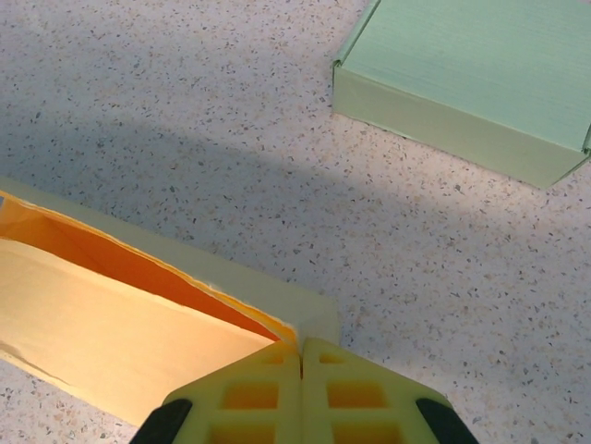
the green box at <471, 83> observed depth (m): 0.206
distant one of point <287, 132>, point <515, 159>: point <287, 132>
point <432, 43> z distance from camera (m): 0.218
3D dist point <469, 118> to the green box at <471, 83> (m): 0.022
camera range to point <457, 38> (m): 0.217
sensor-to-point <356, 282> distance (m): 0.218
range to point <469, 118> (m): 0.203
